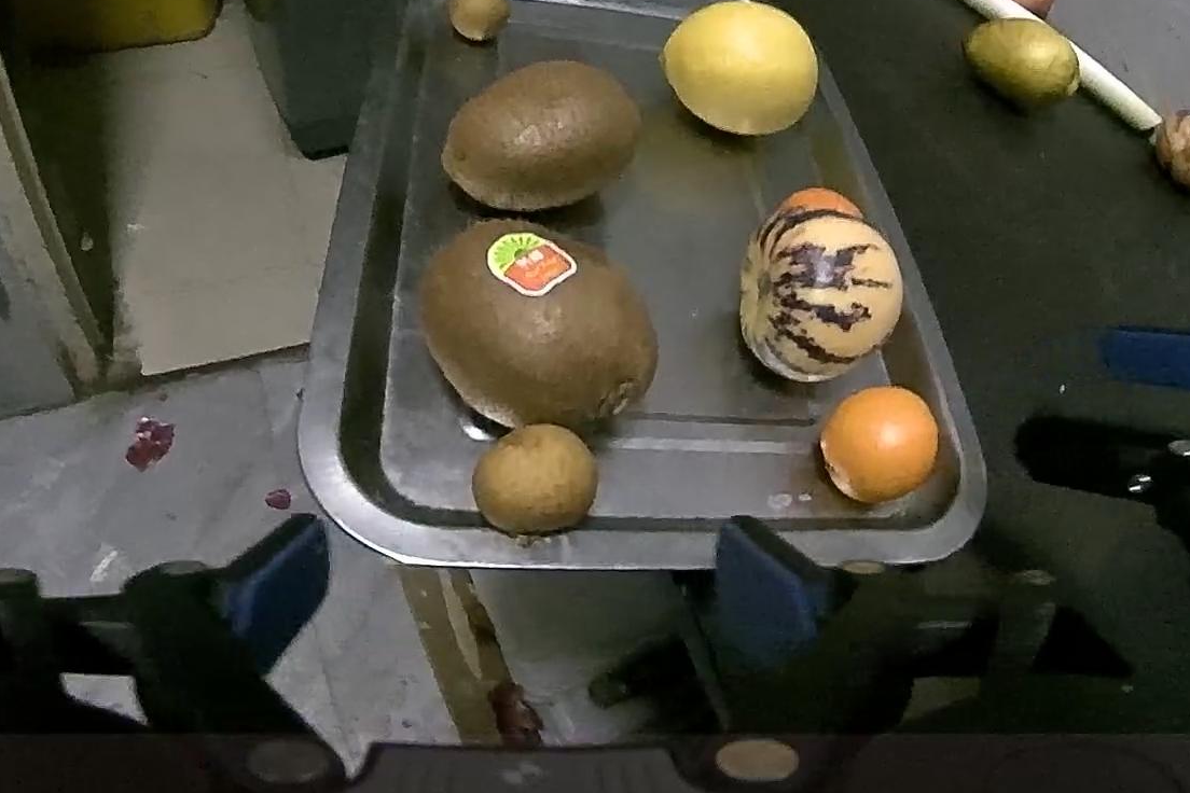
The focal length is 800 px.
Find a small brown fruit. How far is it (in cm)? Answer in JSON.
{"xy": [535, 478], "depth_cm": 18.2}
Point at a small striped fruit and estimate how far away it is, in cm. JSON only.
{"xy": [1189, 142], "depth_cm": 36.9}
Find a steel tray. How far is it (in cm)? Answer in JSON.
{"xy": [355, 277], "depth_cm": 23.0}
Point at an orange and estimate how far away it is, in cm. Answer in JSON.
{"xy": [880, 443], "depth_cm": 20.7}
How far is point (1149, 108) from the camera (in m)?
0.412
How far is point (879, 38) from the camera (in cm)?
41.4
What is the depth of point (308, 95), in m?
1.234
